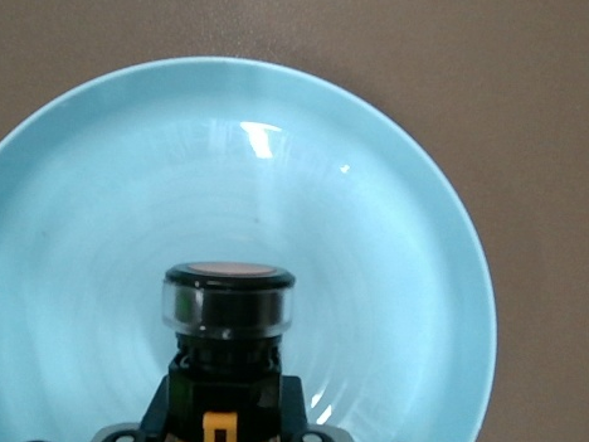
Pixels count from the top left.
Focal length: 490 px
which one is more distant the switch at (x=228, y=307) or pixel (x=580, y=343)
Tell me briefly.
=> Pixel (x=580, y=343), I'd say.
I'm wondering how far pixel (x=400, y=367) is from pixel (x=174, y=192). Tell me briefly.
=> Looks like 10.1cm.
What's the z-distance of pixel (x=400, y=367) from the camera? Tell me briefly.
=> Roughly 17.6cm from the viewpoint.
